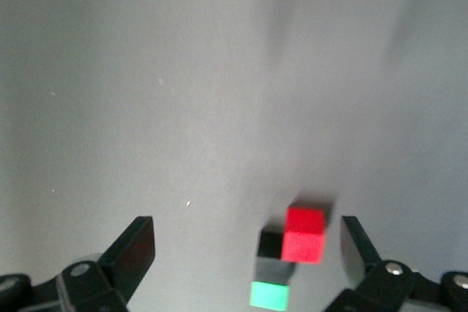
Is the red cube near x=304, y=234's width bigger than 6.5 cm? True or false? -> false
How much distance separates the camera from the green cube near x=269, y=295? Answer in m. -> Maybe 0.324 m.
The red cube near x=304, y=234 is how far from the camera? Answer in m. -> It's about 0.293 m away.
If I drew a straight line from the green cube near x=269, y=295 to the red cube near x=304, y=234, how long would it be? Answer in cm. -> They're about 8.7 cm apart.
